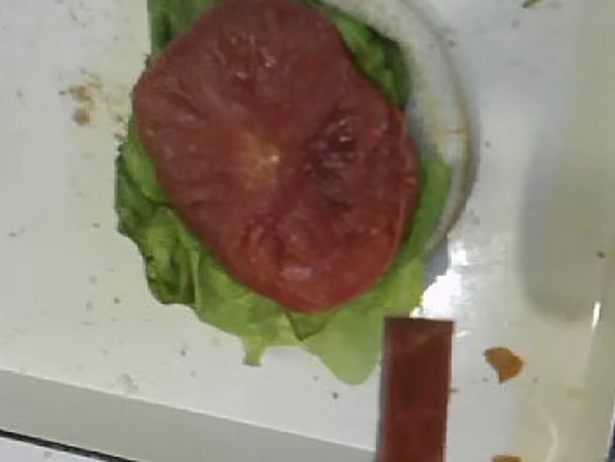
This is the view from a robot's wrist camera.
1. Measure the width of the red round slice at x=283, y=157 from the image. Report lengths in m. Digits only.
0.079
2. Tell me how far into the scene the red round slice at x=283, y=157 sits, measured from the camera. Report lengths in m. Digits only.
0.218
